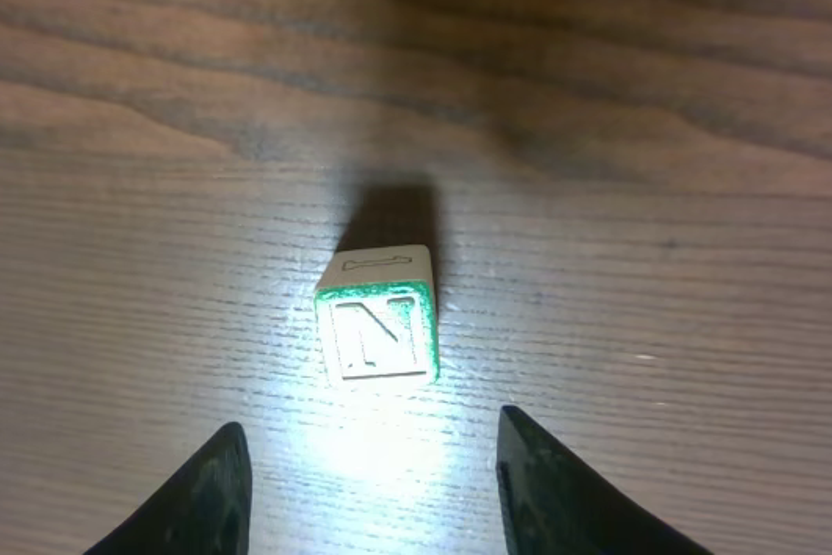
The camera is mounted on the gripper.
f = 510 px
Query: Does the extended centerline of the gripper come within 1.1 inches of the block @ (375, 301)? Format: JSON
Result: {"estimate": true}
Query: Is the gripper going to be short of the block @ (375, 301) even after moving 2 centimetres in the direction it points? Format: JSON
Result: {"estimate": true}
